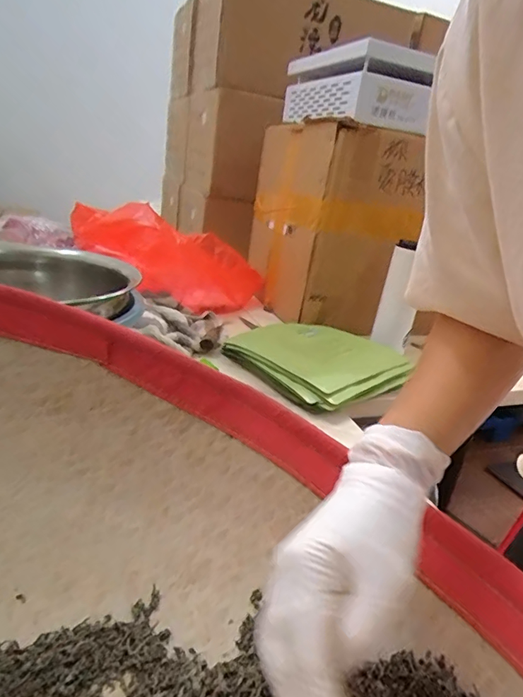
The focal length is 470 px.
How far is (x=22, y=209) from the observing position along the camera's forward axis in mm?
2101

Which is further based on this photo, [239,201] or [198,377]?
[239,201]

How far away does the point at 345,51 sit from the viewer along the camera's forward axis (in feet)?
2.923

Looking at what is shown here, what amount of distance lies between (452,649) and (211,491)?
218 millimetres

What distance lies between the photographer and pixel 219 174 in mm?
1321

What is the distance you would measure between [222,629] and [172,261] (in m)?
0.687

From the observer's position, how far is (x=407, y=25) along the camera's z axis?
1324 mm

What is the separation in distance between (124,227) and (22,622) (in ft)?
2.283

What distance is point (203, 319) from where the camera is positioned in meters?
0.935

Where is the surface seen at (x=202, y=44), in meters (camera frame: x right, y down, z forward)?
(-0.183, -0.942, 1.447)

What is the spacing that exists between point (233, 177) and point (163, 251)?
57.3 centimetres

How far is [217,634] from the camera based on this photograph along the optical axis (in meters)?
0.333

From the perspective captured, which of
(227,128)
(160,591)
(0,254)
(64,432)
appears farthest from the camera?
(227,128)

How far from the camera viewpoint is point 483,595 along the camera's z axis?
0.326 m

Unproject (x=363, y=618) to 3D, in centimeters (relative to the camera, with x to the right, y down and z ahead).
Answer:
(4.9, 12.9, 22.3)

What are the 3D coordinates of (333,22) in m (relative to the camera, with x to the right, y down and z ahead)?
(0.193, -0.867, 1.245)

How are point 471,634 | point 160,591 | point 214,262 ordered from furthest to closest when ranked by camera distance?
point 214,262, point 160,591, point 471,634

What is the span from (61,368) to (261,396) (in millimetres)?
194

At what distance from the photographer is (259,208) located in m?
1.180

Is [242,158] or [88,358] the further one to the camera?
[242,158]

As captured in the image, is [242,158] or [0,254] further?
[242,158]

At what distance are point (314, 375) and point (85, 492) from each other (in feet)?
1.218

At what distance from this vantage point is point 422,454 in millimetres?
278
